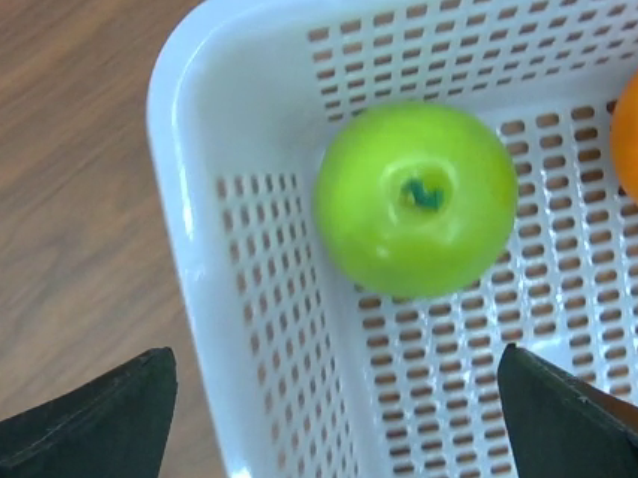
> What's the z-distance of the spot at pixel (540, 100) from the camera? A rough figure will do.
26 centimetres.
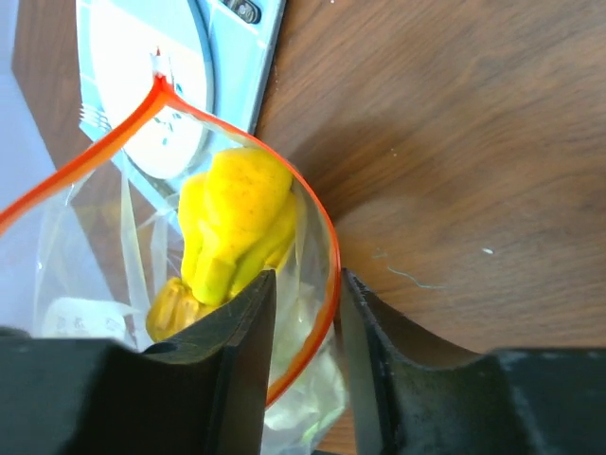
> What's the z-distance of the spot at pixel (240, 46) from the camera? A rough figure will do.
28 centimetres.
